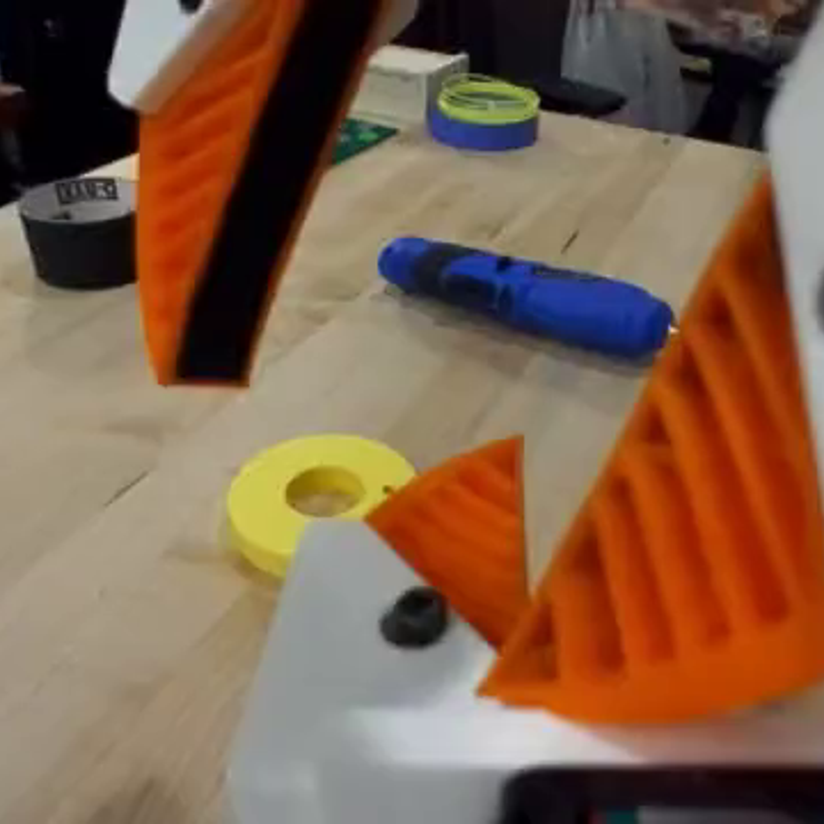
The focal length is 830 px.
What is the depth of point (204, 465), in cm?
42.8
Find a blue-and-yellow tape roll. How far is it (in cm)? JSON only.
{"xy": [486, 113], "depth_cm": 84.8}
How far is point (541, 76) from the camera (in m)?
1.434
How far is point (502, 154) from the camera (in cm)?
84.6
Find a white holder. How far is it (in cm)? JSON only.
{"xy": [401, 90], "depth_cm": 88.9}
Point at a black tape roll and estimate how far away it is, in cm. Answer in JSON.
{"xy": [81, 230], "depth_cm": 54.3}
